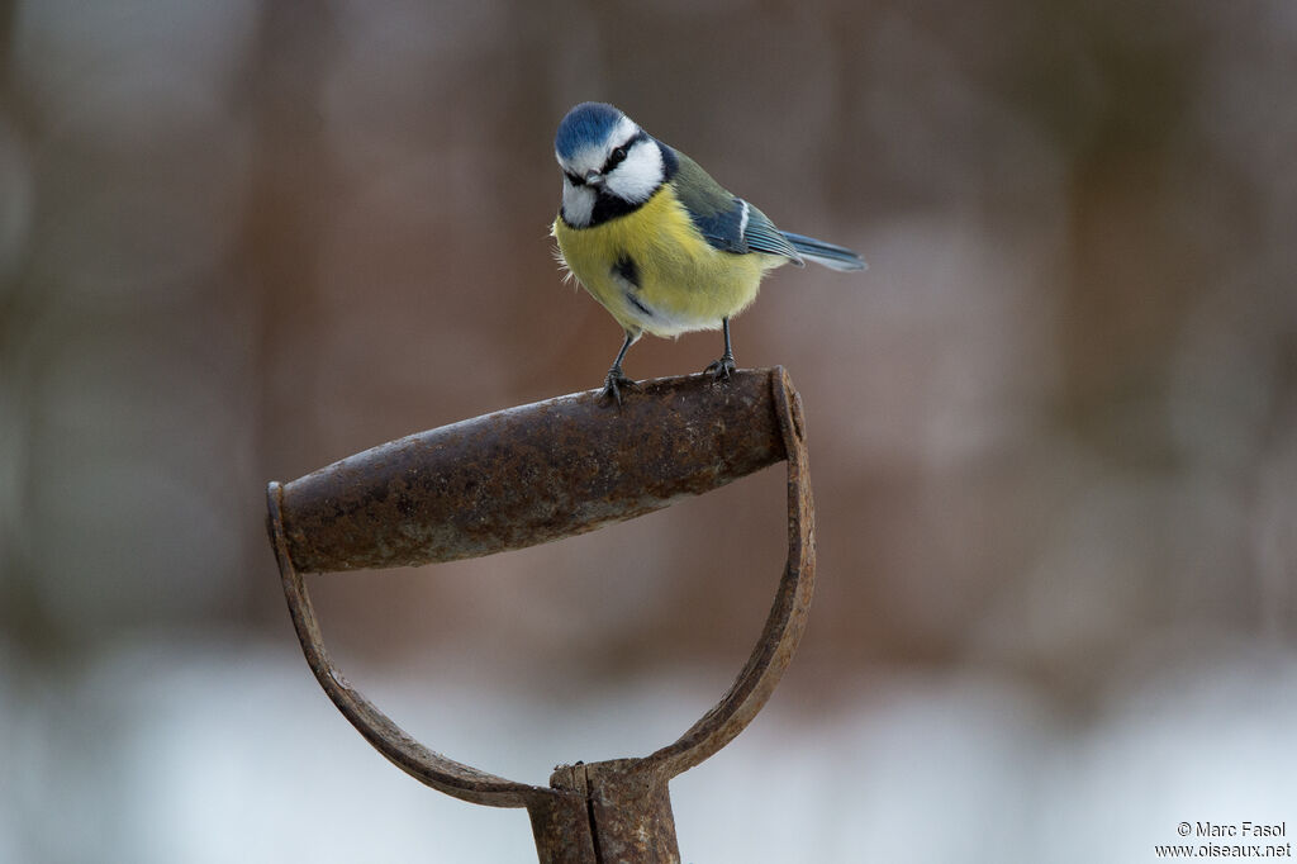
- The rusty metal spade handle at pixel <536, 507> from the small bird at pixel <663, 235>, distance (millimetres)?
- 100 mm
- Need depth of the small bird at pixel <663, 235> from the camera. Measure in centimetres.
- 42 cm
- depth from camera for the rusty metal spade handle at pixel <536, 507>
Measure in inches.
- 14 in
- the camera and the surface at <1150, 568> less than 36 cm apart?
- nope
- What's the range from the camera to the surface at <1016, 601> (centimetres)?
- 63 cm
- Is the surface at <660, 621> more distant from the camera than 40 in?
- nope
